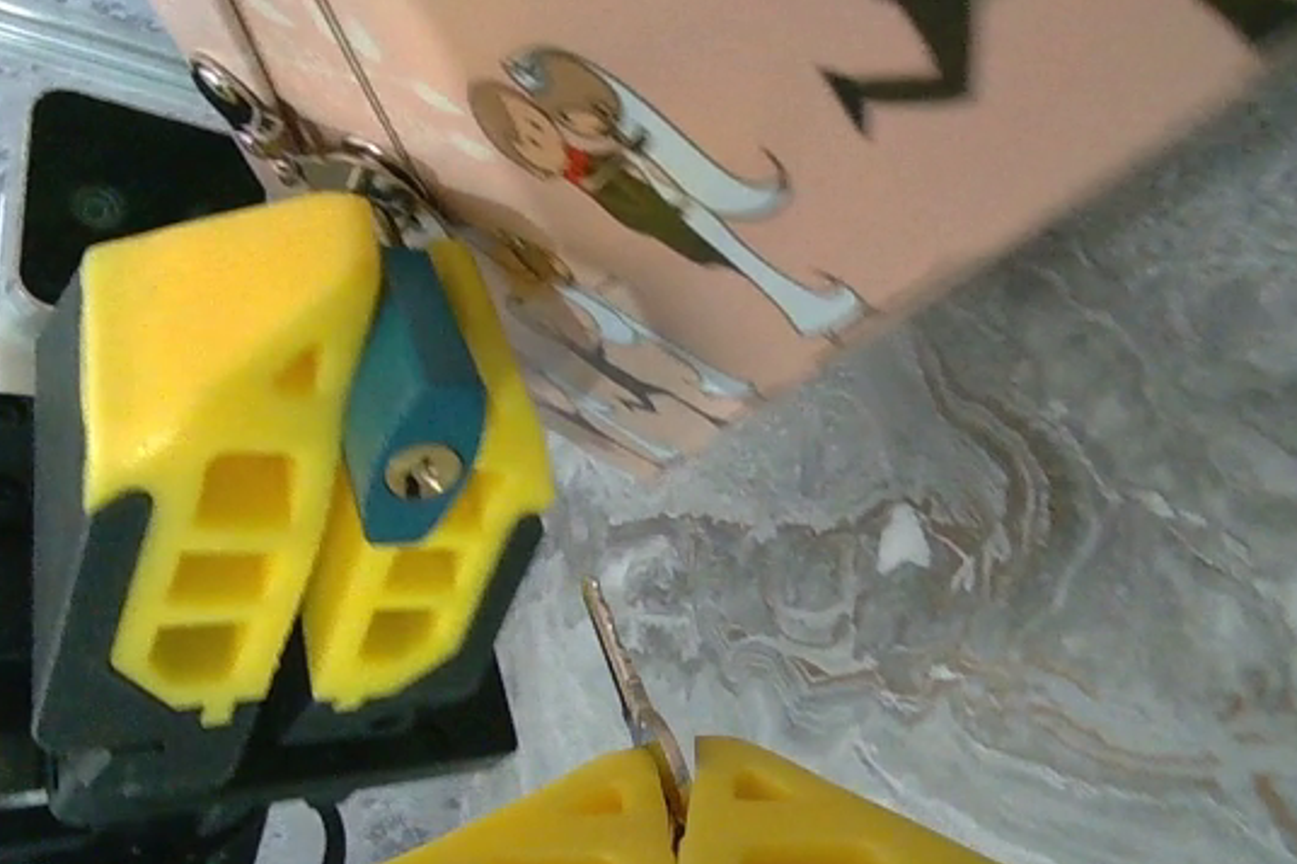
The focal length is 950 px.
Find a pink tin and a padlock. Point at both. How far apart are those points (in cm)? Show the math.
Pink tin: at (734, 78), depth ≈ 6.3 cm
Padlock: at (417, 412), depth ≈ 9.5 cm
Difference in the image plane ≈ 3.6 cm
Depth difference = 9.5 − 6.3 = 3.2 cm
Distance = √(difference in the image plane² + depth difference²) = √(3.6² + 3.2²) = 4.8 cm
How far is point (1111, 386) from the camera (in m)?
0.183
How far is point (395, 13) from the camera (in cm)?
7.9
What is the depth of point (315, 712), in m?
0.132
